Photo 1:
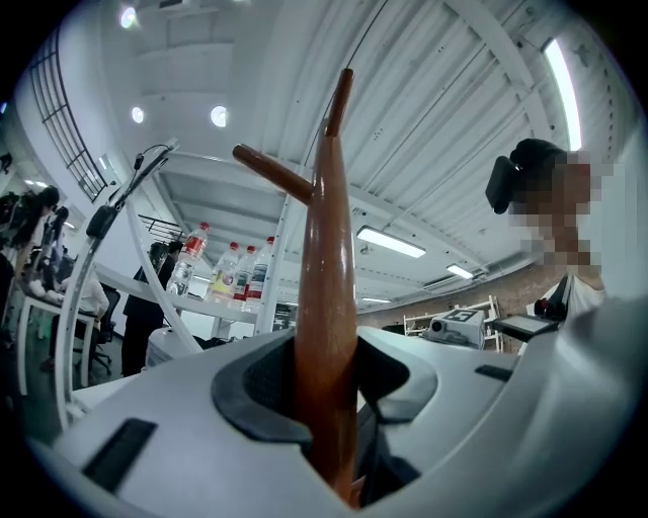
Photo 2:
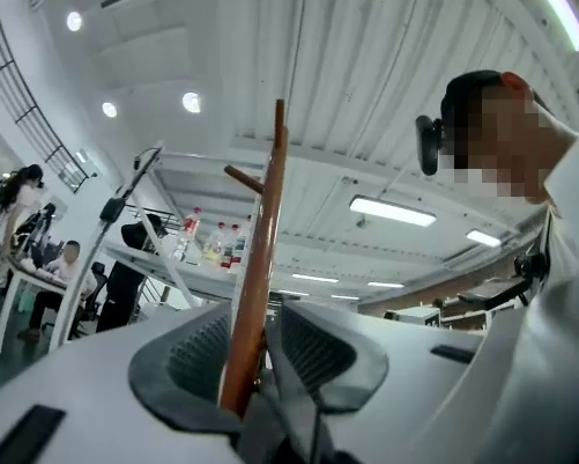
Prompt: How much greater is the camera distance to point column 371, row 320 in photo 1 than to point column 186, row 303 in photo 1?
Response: 5.367 m

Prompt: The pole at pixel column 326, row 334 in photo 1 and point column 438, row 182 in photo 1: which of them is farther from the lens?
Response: point column 438, row 182 in photo 1

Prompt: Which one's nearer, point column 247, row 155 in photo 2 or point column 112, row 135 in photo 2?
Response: point column 247, row 155 in photo 2

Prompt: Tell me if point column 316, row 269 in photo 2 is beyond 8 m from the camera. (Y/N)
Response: N

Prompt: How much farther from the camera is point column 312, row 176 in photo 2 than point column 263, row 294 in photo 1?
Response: 1.736 m

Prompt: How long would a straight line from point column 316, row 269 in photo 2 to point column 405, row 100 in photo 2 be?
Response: 4.212 m

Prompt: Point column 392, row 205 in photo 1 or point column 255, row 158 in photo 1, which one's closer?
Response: point column 255, row 158 in photo 1

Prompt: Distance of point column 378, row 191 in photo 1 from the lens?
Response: 1.687 m

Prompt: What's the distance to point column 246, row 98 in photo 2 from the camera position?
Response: 1.240 m

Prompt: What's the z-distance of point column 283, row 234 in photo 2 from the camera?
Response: 3.416 m

